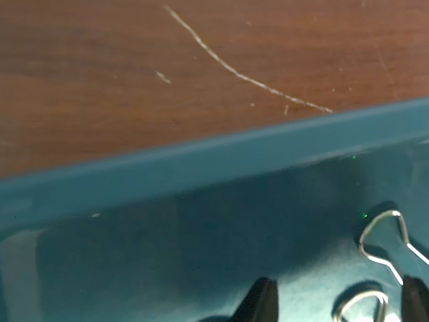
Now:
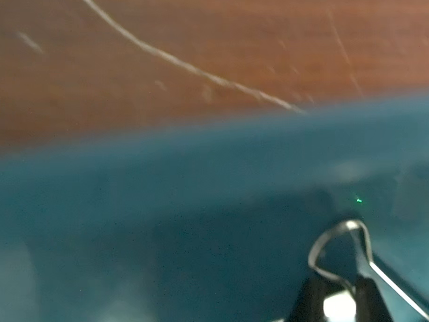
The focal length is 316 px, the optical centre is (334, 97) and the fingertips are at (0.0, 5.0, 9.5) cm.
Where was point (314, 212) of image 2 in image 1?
[359, 201]
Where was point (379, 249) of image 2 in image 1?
[414, 232]
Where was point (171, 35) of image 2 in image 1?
[260, 67]
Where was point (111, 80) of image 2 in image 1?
[218, 103]
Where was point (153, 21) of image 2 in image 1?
[248, 58]
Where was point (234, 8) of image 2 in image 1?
[305, 44]
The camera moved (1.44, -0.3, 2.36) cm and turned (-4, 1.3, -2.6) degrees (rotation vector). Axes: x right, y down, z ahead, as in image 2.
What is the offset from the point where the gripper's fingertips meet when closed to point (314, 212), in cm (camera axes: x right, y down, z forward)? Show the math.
Match in image 1: (359, 201)
Lens distortion: small
With the camera's turn undone = (359, 201) rotated by (4, -1.3, 2.6) degrees = (347, 178)
Shift in y = 178 - 212 = -34 px
Pixels from centre = 178 - 97 = 81 px
Depth = (focal length * move down - pixels from centre * move ahead) / shift = (316 * (-0.3) - 81 * 2.36) / (-34) = (-94.8 - 191.16) / (-34) = -285.96 / (-34) = 8.4 cm
Right of the camera ≈ -0.5 cm
Down from the camera ≈ 2.9 cm
From the fingertips = (right, down, depth) - fingertips = (-0.5, 2.9, 8.4) - (0.0, 5.0, 9.5) = (-0.5, -2.1, -1.1) cm
Would closing now pinch that exact spot? no
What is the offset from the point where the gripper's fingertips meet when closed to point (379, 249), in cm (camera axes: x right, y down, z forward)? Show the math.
Match in image 1: (414, 232)
Lens distortion: small
With the camera's turn undone = (414, 232) rotated by (4, -1.3, 2.6) degrees = (399, 209)
Shift in y = 209 - 249 = -40 px
Pixels from centre = 209 - 97 = 112 px
Depth = (focal length * move down - pixels from centre * move ahead) / shift = (316 * (-0.3) - 112 * 2.36) / (-40) = (-94.8 - 264.32) / (-40) = -359.12 / (-40) = 9.0 cm
Right of the camera ≈ 1.3 cm
Down from the camera ≈ 4.0 cm
From the fingertips = (right, down, depth) - fingertips = (1.3, 4.0, 9.0) - (0.0, 5.0, 9.5) = (1.3, -1.0, -0.5) cm
Would closing now pinch that exact spot? maybe
